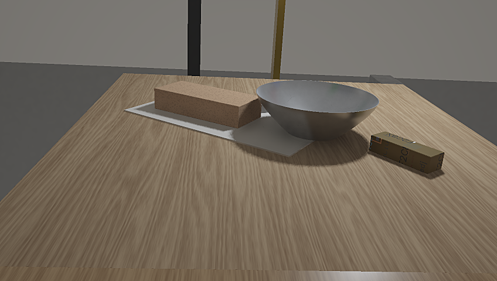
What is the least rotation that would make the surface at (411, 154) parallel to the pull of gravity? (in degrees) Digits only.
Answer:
0
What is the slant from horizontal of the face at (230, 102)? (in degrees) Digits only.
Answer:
2
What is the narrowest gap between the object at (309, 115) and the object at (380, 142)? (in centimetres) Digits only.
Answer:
3
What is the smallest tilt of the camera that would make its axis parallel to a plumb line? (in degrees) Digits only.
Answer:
69
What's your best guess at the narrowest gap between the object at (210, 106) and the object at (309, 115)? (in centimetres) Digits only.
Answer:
2
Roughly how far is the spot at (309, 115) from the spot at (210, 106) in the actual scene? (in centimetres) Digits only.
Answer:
24
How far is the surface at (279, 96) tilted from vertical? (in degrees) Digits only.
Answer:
39
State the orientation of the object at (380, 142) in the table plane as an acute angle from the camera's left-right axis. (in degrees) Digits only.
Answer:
52
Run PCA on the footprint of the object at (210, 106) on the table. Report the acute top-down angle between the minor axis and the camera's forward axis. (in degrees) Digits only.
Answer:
30
